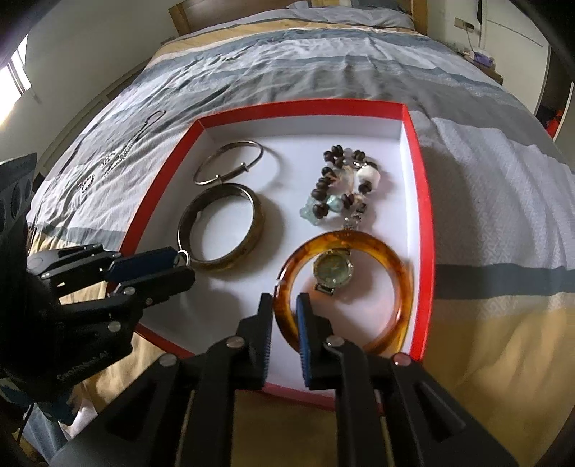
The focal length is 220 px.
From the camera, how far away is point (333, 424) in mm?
89

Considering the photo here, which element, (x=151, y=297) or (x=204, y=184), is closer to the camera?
(x=151, y=297)

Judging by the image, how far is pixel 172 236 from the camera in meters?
0.172

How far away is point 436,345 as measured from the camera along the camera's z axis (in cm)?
9.5

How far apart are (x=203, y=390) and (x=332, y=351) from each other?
1.86 inches

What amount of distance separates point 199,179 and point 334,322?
17.4cm

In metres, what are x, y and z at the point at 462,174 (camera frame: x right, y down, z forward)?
(0.157, -0.060, 0.140)

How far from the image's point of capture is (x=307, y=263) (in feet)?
0.446

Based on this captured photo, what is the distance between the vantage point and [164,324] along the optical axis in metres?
0.138

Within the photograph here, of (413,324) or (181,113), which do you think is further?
(181,113)

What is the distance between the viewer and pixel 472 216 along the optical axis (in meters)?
0.121

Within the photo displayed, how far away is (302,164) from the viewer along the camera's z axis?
0.177m

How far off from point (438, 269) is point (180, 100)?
49.1 cm

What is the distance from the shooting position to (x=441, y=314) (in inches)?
4.03

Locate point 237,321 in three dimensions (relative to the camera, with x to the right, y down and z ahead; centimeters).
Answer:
(-2.9, 5.0, 13.0)

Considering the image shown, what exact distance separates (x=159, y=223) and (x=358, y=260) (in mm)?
164

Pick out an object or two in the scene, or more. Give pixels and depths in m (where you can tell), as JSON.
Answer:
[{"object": "small watch", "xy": [332, 271], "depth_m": 0.125}, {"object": "red box", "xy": [420, 187], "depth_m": 0.110}, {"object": "small silver ring", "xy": [183, 254]}, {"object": "amber bangle", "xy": [404, 287]}, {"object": "beaded bracelet", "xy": [341, 187]}, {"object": "silver chain necklace", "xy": [125, 151]}]

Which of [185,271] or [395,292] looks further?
[185,271]
